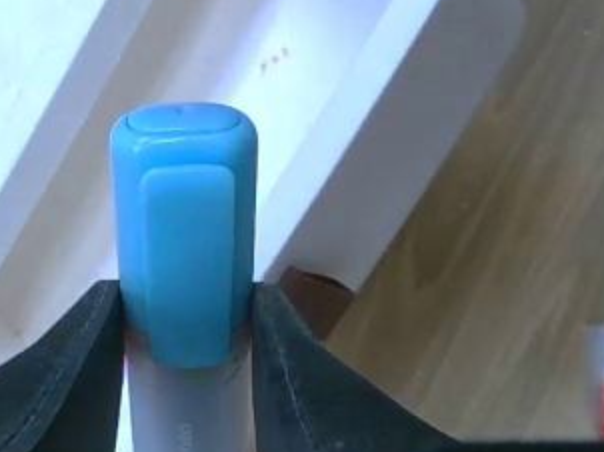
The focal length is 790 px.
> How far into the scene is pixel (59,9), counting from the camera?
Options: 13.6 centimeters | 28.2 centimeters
28.2 centimeters
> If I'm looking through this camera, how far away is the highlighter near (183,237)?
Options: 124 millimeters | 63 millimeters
124 millimeters
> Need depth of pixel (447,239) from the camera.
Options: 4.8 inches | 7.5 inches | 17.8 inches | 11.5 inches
17.8 inches
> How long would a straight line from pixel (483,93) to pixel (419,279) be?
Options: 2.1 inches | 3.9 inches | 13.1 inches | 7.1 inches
7.1 inches
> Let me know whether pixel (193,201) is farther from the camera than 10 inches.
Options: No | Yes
No
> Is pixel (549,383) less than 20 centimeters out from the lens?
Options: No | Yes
No
